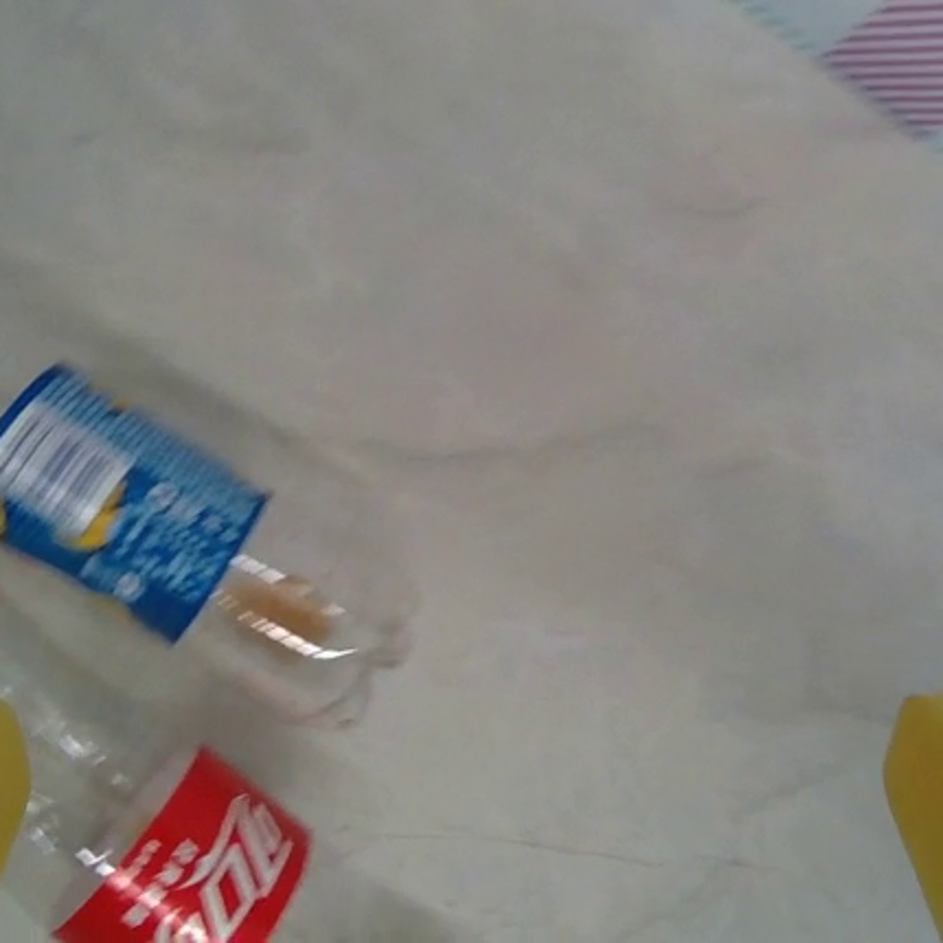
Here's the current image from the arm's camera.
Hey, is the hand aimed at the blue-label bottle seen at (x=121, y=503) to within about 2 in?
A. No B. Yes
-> A.
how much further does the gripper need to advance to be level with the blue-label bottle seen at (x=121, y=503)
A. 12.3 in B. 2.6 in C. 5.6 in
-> C.
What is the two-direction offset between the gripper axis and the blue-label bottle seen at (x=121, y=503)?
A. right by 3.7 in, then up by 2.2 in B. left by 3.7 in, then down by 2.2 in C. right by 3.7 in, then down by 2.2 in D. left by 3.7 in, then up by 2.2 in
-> B.
